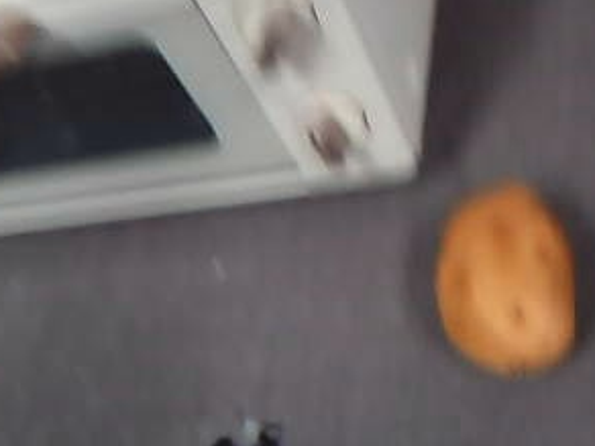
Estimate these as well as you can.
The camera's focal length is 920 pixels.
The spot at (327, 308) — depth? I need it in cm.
The spot at (327, 308) lies at roughly 50.3 cm from the camera.
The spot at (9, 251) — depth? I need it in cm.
The spot at (9, 251) lies at roughly 62.6 cm from the camera.
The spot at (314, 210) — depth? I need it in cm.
The spot at (314, 210) lies at roughly 54.7 cm from the camera.
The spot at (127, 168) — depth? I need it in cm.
The spot at (127, 168) lies at roughly 53.9 cm from the camera.
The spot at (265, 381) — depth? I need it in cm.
The spot at (265, 381) lies at roughly 49.0 cm from the camera.
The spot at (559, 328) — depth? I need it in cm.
The spot at (559, 328) lies at roughly 40.9 cm from the camera.
